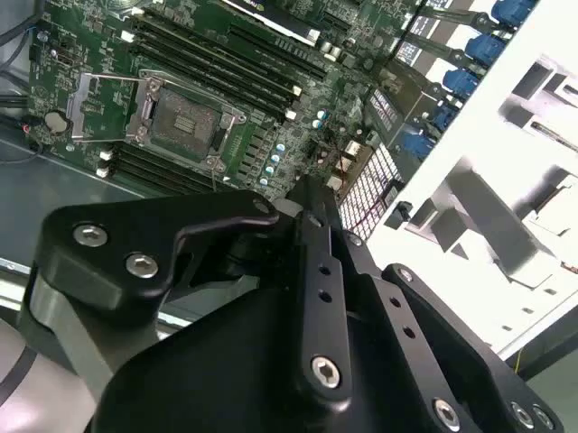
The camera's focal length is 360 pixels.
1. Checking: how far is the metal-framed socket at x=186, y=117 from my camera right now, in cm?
around 33.8 cm
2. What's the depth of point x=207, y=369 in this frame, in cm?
around 6.2 cm
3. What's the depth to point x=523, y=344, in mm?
around 518 mm
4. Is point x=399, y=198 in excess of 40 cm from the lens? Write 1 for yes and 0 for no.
0
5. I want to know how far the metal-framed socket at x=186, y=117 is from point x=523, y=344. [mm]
around 554 mm
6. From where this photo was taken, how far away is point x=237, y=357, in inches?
around 2.6 in
